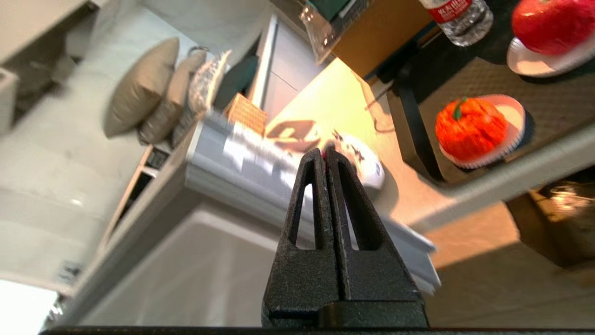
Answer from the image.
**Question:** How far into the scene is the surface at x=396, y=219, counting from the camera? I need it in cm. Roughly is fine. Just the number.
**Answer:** 46

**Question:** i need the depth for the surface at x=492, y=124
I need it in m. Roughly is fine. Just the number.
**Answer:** 0.35

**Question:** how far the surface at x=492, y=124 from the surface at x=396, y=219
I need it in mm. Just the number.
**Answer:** 185

